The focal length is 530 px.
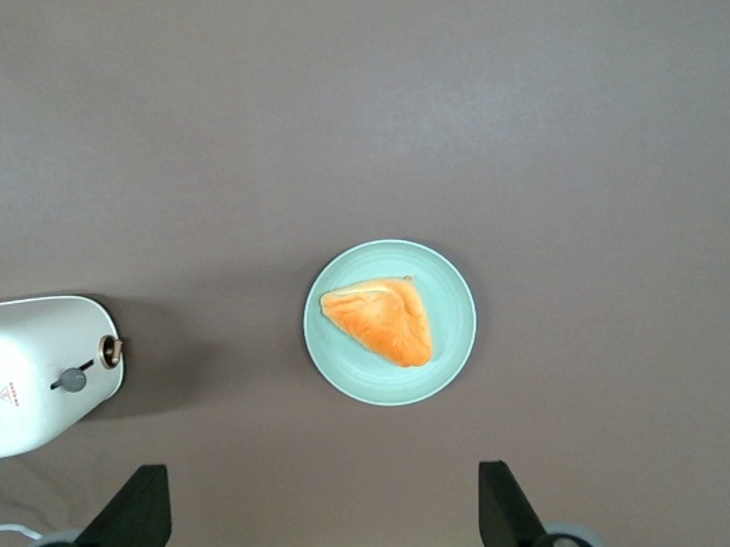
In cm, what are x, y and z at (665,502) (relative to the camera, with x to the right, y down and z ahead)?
(38.7, 29.6, 67.2)

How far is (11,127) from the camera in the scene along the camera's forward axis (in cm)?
60.6

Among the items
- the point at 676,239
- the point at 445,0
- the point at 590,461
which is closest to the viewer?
the point at 445,0

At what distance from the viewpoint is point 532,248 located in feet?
2.034

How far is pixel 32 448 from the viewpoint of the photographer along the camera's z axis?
0.502 m

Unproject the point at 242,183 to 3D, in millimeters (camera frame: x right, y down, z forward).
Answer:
(-143, -105, 612)

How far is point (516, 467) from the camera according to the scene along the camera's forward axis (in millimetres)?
666

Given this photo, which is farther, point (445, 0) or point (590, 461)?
point (590, 461)

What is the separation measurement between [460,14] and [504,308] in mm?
338

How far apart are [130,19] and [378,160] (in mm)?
319

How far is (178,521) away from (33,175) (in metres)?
0.474

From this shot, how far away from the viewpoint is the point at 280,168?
0.609m

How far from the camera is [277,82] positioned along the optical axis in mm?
593

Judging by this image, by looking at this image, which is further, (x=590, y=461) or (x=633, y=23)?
(x=590, y=461)

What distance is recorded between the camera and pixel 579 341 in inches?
25.12

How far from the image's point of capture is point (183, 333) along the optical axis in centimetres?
64.4

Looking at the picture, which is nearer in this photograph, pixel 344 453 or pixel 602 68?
pixel 602 68

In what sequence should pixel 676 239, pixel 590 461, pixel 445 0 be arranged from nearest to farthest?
pixel 445 0 < pixel 676 239 < pixel 590 461

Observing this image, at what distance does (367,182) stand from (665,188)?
0.344m

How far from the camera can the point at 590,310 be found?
631 millimetres

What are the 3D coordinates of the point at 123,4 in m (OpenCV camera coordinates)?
(-0.269, -0.300, 0.582)

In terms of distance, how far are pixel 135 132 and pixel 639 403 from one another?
689 millimetres

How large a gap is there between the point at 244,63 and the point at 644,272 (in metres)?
0.524
